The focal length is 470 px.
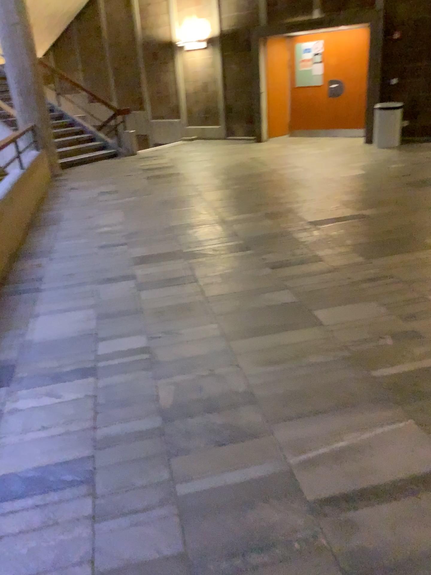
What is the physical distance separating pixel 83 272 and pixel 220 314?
4.89 ft

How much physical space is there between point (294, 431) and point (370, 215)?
3.13 metres

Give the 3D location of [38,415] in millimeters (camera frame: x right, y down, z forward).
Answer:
(-846, 644, 2277)

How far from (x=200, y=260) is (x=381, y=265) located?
1444mm

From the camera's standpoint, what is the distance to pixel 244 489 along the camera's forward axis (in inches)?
69.7

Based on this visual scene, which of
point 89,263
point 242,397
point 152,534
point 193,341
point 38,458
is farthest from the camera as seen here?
point 89,263

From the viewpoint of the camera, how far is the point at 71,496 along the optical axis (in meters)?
1.81

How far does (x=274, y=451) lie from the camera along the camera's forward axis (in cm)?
193

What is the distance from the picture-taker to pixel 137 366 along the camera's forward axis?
2.59 metres

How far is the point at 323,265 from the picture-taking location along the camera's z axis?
12.1ft

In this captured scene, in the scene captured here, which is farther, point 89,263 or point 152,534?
point 89,263

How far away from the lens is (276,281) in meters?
3.49

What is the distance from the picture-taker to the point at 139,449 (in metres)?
2.01

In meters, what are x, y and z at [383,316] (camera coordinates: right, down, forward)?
(1.02, 0.21, 2.87)

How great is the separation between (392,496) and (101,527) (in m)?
1.04

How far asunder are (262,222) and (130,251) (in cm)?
135

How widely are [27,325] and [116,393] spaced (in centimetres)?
110

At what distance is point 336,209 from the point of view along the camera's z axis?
16.0 ft

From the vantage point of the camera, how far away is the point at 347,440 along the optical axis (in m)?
1.96

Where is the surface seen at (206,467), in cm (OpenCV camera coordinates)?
(-3, 74, 189)

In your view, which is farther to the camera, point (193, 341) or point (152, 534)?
point (193, 341)

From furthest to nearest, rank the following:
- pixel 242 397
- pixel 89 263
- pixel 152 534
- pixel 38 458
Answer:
pixel 89 263
pixel 242 397
pixel 38 458
pixel 152 534

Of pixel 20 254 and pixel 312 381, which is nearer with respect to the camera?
pixel 312 381
